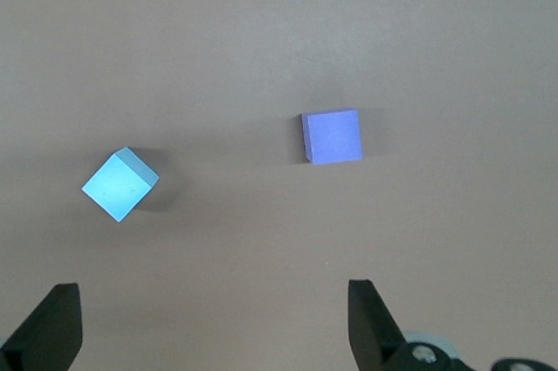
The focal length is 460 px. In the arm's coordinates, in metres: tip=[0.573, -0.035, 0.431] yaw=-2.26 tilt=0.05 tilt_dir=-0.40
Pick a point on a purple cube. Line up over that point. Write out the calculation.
Purple cube: at (331, 130)
Spot straight below the gripper: (238, 146)
Gap right in the image ≈ 0.111 m
Gap up in the image ≈ 0.024 m
Image right, in the arm's axes = (cos(yaw), sin(yaw)) = (cos(-2.26), sin(-2.26)) = (-0.636, -0.772)
Image up, in the arm's axes = (-sin(yaw), cos(yaw)) = (0.772, -0.636)
Move = gap right × image right + gap up × image up = 0.111 × (-0.636, -0.772) + 0.024 × (0.772, -0.636) = (-0.052, -0.101) m
Goal = tip + move = (0.573, -0.035) + (-0.052, -0.101) = (0.521, -0.136) m
Length of the move = √((-0.052)² + (-0.101)²) = 0.114 m
Lined up before moving (within 0.02 m)? 0.114 ≥ 0.02, so no
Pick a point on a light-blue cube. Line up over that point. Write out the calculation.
Light-blue cube: at (122, 180)
Spot straight below the gripper: (238, 146)
Gap right in the image ≈ -0.136 m
Gap up in the image ≈ -0.033 m
Image right, in the arm's axes = (cos(yaw), sin(yaw)) = (cos(-2.26), sin(-2.26)) = (-0.636, -0.772)
Image up, in the arm's axes = (-sin(yaw), cos(yaw)) = (0.772, -0.636)
Move = gap right × image right + gap up × image up = -0.136 × (-0.636, -0.772) + (-0.033) × (0.772, -0.636) = (0.061, 0.126) m
Goal = tip + move = (0.573, -0.035) + (0.061, 0.126) = (0.634, 0.091) m
Length of the move = √(0.061² + 0.126²) = 0.140 m
Lined up before moving (within 0.02 m)? 0.140 ≥ 0.02, so no
